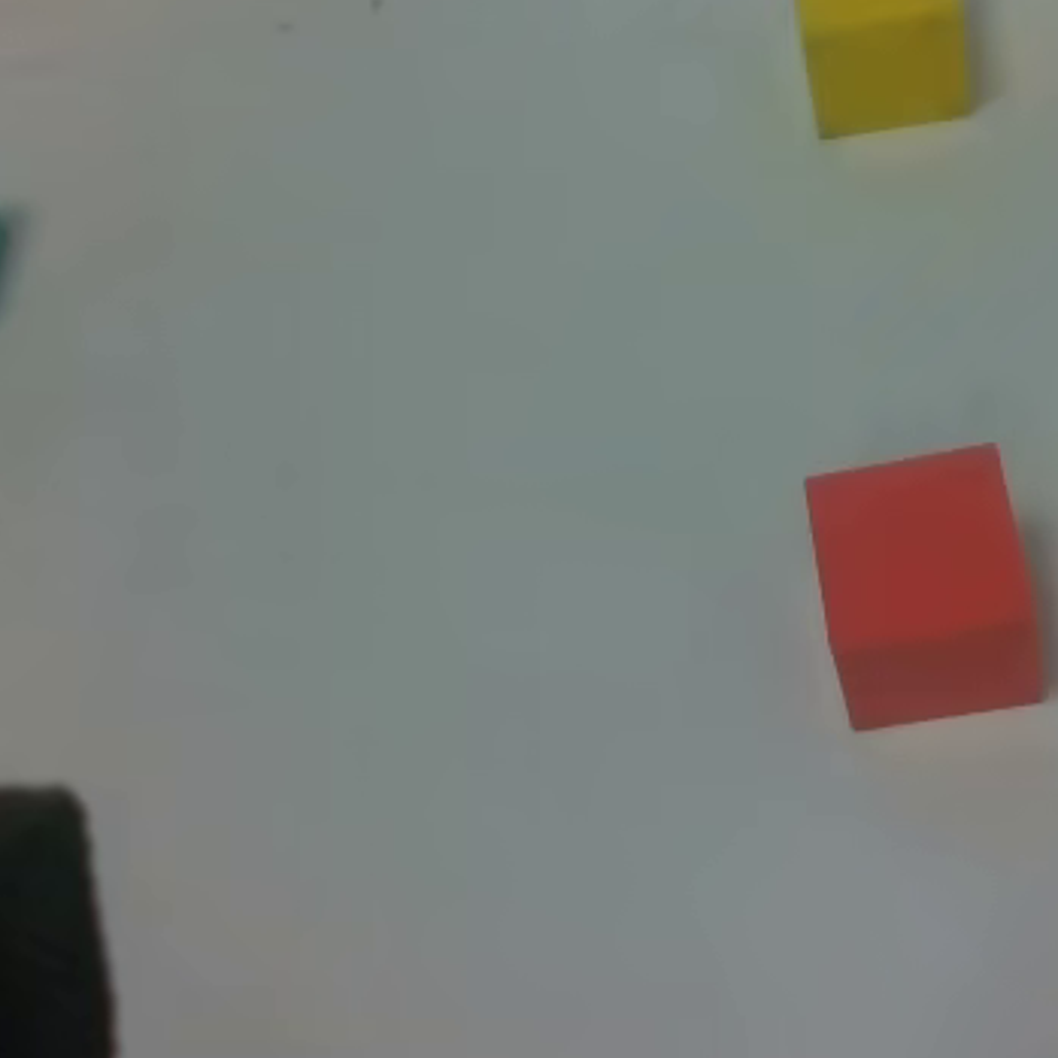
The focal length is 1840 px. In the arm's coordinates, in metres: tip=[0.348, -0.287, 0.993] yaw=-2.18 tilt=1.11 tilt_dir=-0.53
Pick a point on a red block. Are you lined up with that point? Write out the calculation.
Red block: at (920, 586)
Where the gripper would land if lowered straight down: below the image
Error right in the image ≈ 0.026 m
Error up in the image ≈ 0.153 m
Image right, in the arm's axes = (cos(yaw), sin(yaw)) = (cos(-2.18), sin(-2.18)) = (-0.572, -0.820)
Image up, in the arm's axes = (-sin(yaw), cos(yaw)) = (0.820, -0.572)
Move = error right · image right + error up · image up = 0.026 · (-0.572, -0.820) + 0.153 · (0.820, -0.572) = (0.111, -0.109) m
New position = tip + move = (0.348, -0.287) + (0.111, -0.109) = (0.459, -0.396) m
Length of the move = √(0.111² + (-0.109)²) = 0.156 m
Lined up (within 0.02 m)? 0.156 ≥ 0.02, so no
